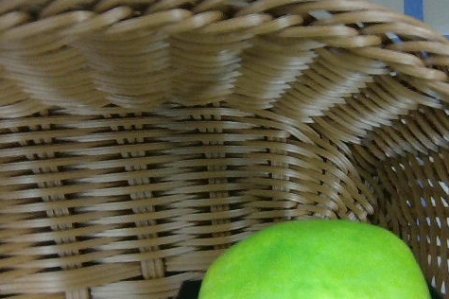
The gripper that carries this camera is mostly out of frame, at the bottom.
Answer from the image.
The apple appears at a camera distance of 12.0 centimetres.
